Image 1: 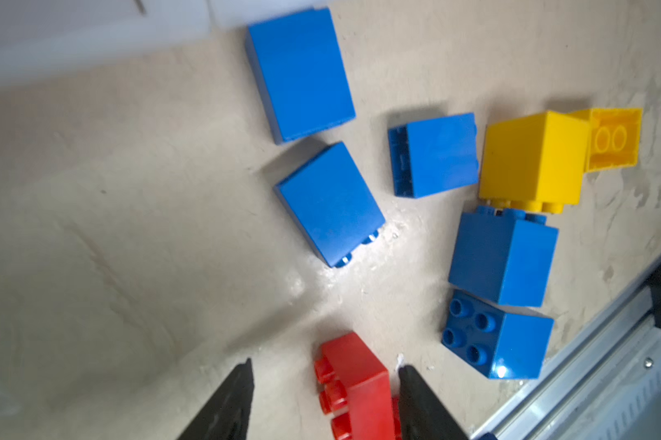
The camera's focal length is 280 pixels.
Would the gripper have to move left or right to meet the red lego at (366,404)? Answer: Right
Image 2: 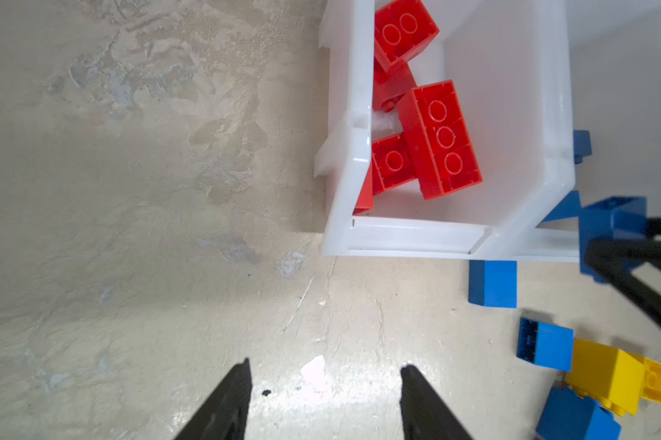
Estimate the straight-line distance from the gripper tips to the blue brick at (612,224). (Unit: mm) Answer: 175 millimetres
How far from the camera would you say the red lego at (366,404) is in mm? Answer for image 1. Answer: 111 millimetres
